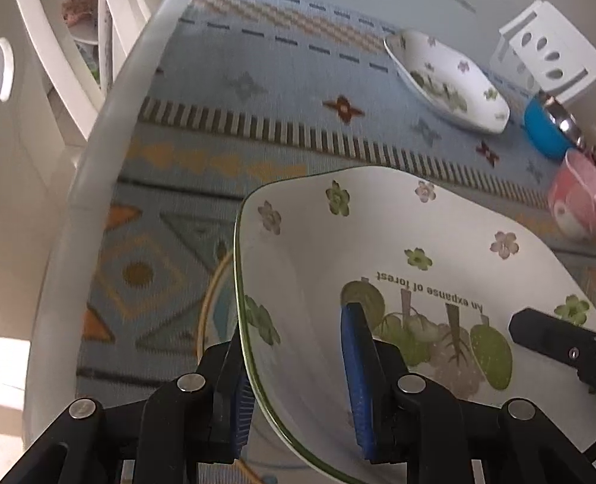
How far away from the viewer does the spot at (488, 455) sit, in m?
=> Approximately 0.06 m
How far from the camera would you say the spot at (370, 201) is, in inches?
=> Approximately 7 in
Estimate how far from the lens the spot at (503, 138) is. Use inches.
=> Approximately 17 in
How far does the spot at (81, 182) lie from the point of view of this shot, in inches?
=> Approximately 8 in
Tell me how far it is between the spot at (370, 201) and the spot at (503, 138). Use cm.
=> Approximately 38 cm
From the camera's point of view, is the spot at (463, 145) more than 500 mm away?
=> No
